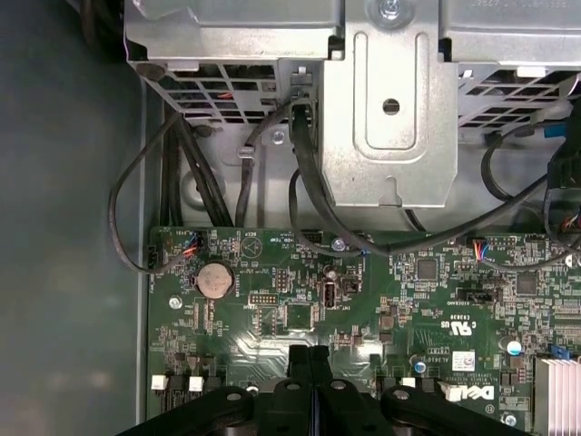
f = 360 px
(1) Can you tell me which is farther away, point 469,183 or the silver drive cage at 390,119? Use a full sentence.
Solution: Comparing how far point 469,183 and the silver drive cage at 390,119 are from the camera, the farther is point 469,183.
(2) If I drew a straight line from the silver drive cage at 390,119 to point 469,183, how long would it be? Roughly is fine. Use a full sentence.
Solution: Measured in 3D, the distance from the silver drive cage at 390,119 to point 469,183 is 0.12 m.
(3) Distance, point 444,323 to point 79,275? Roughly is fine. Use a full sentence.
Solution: The real-world distance between point 444,323 and point 79,275 is approximately 0.19 m.
